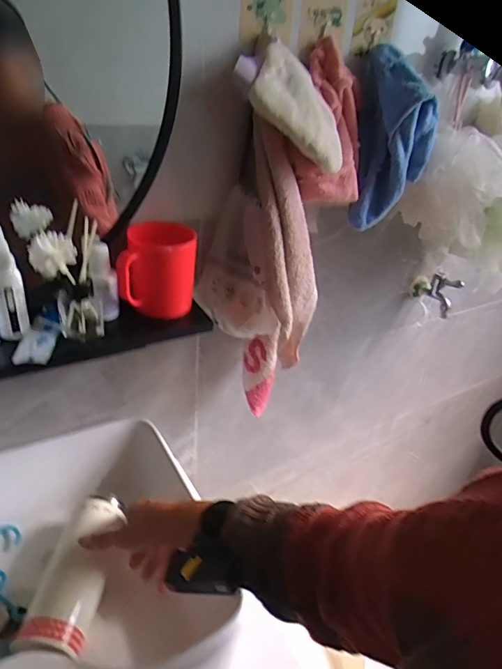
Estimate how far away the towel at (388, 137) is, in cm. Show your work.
Opposite edges: (383, 43), (374, 226)
Real span ≈ 27.1 cm
Apparent span = √((383 − 374)² + (226 − 43)²) = 183 px
Focal length ≈ 450 px
Depth = focal length × real span / apparent span = 450 × 27.1 / 183 = 66.6 cm
